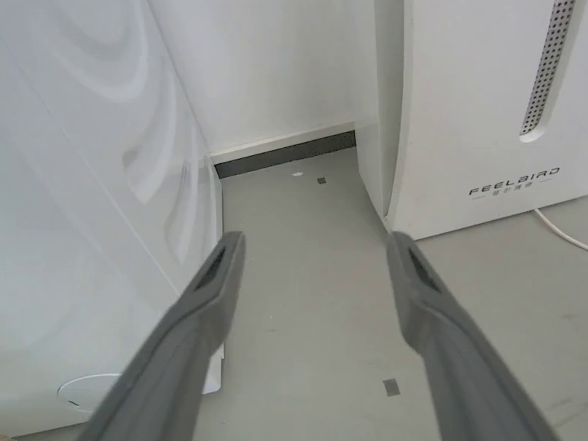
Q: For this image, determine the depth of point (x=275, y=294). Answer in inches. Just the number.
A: 23.3
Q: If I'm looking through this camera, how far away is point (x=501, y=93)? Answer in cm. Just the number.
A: 40.6
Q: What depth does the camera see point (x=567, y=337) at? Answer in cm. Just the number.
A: 44.3
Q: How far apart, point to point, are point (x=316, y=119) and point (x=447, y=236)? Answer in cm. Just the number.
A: 37.8
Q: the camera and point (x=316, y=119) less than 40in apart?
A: yes
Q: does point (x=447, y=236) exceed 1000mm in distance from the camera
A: no
